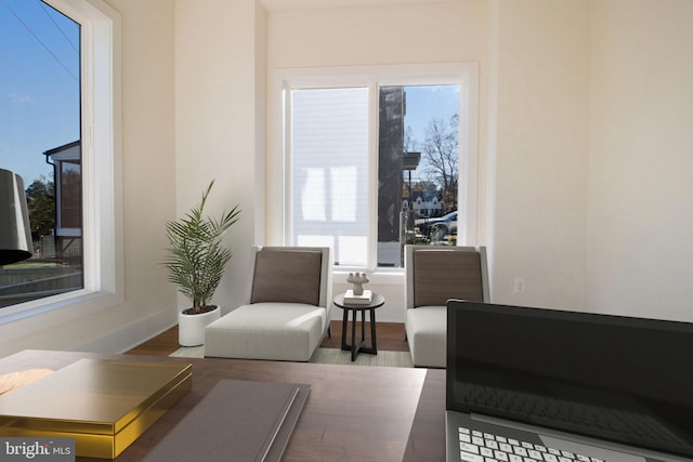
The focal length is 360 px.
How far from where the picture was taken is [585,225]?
3.04 metres

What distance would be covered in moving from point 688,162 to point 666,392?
1997 mm

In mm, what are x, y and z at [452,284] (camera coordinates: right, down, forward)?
(790, 397, 2670)

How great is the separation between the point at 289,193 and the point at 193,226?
3.70 feet

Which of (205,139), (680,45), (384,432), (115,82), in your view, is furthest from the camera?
(205,139)

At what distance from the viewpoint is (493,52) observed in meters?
3.20

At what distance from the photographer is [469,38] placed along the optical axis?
11.0 feet

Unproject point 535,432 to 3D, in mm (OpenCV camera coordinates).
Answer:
(314, 335, 594)

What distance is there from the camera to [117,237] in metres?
2.74

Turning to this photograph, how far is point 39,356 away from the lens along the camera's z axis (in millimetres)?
961

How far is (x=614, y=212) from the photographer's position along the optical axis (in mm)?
2609

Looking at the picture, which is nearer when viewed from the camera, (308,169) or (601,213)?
(601,213)

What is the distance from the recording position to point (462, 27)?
3.37 m

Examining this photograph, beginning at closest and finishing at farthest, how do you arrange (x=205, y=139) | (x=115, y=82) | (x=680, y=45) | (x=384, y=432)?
(x=384, y=432), (x=680, y=45), (x=115, y=82), (x=205, y=139)

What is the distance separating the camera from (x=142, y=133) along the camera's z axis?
302 centimetres

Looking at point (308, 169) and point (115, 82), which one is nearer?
point (115, 82)

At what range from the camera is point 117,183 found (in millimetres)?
2721

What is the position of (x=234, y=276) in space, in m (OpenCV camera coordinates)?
(-1.09, 0.44, 3.46)

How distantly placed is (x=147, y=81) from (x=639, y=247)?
3.94m

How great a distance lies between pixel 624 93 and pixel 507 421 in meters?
2.83

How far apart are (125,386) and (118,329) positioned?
250cm

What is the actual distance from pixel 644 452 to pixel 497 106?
3061mm

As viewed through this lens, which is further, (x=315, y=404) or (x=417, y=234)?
(x=417, y=234)
